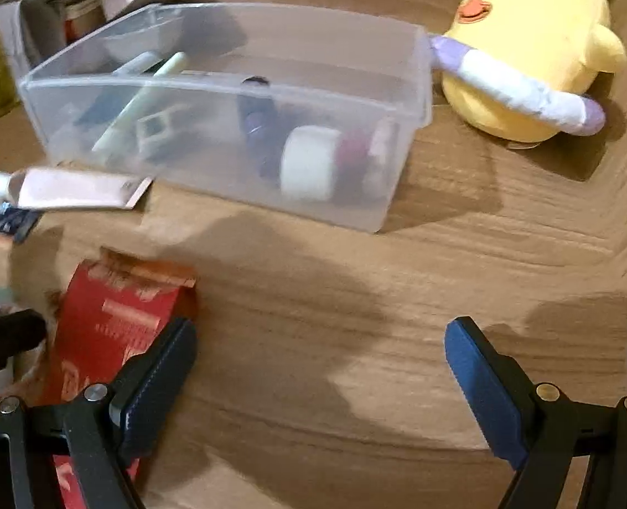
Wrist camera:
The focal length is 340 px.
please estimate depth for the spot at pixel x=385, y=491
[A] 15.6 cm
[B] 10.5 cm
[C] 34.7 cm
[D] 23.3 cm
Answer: B
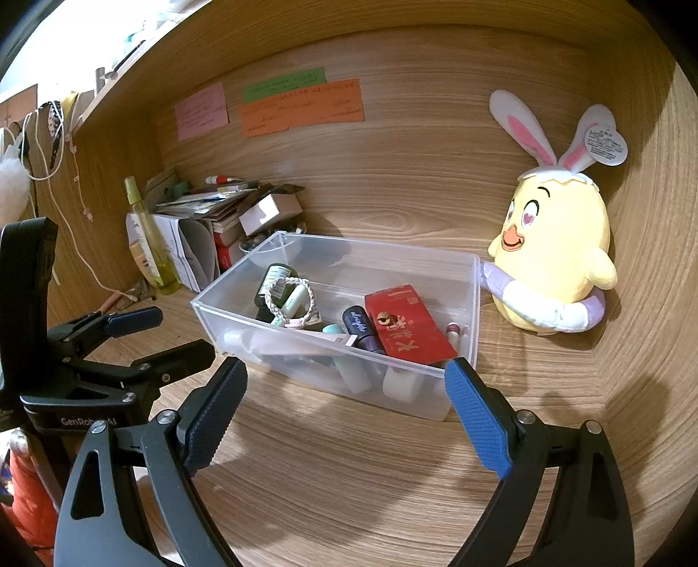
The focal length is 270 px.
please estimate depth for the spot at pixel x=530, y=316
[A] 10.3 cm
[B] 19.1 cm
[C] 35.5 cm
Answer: B
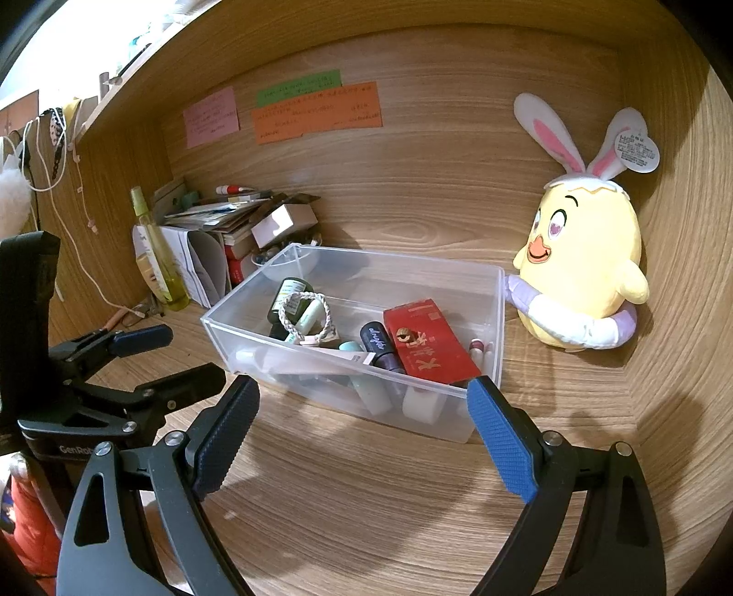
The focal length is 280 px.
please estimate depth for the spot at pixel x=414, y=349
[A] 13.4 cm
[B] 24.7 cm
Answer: B
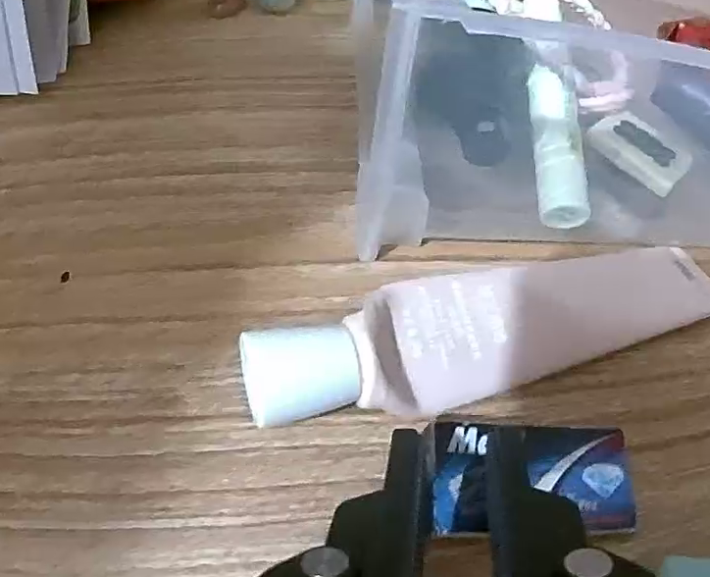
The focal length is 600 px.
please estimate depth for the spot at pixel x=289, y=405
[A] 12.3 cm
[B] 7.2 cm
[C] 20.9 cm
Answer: A
